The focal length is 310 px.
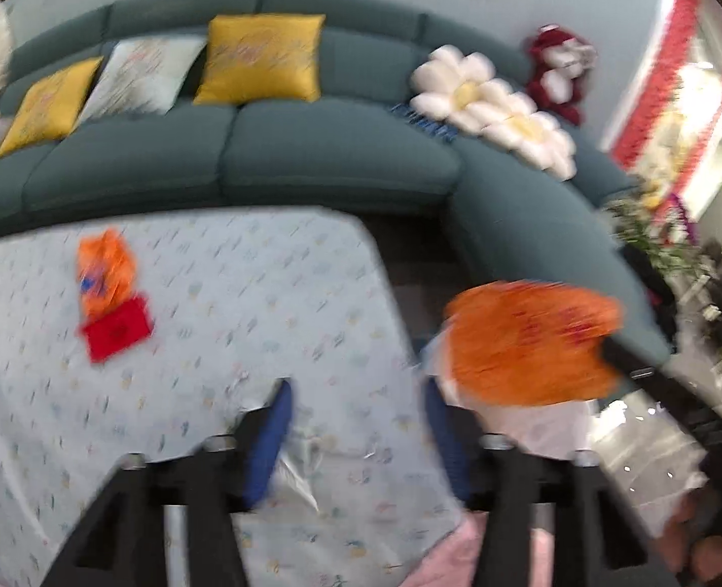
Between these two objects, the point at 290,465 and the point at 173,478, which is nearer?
the point at 173,478

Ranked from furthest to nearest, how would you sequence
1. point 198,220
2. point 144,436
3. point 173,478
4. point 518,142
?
point 518,142, point 198,220, point 144,436, point 173,478

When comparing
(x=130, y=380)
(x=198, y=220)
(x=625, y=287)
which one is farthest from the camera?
(x=625, y=287)

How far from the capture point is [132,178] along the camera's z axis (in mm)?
609

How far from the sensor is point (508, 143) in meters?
1.025

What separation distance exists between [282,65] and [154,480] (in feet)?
3.727

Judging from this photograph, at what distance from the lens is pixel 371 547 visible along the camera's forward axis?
0.676 feet

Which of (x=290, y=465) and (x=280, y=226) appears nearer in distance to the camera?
(x=290, y=465)

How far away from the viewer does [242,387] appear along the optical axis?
27.9 centimetres

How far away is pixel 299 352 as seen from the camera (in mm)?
318

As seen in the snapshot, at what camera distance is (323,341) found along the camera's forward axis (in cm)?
33.3

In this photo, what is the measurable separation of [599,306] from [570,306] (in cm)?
2.1

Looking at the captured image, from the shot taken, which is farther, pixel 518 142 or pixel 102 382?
pixel 518 142

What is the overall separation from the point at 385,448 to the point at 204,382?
18.7 cm

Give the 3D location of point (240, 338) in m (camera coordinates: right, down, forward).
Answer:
(-0.128, 0.047, 0.311)

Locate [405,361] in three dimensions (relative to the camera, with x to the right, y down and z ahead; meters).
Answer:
(0.050, 0.075, 0.340)

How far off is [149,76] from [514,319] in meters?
1.175

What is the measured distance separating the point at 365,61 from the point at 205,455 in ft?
4.497

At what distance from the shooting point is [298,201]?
81.7 cm

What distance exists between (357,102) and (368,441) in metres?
1.139

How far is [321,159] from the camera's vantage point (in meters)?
0.755

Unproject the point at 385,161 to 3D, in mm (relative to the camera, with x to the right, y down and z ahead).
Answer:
(69, -367, 811)

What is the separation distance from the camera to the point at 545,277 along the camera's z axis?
1.992 feet
